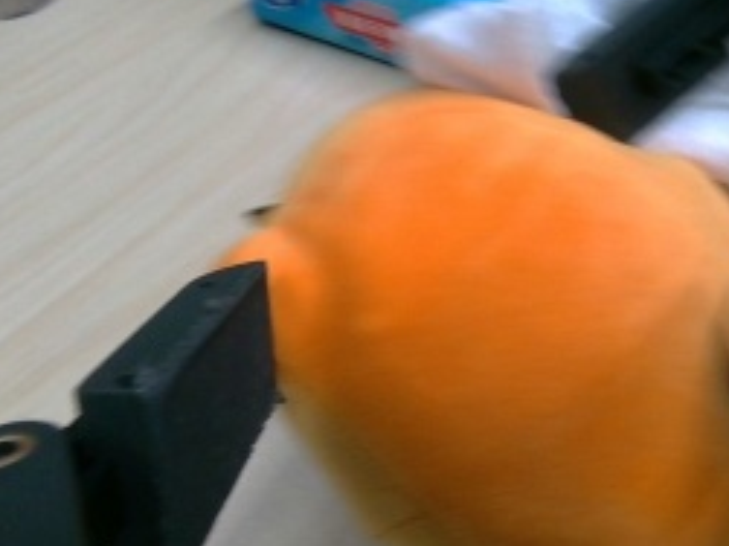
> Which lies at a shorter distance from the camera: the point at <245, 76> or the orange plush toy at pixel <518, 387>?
orange plush toy at pixel <518, 387>
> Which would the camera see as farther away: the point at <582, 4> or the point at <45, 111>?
point at <45, 111>
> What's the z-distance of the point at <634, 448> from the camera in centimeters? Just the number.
10.0
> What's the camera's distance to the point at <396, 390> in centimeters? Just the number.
10.8
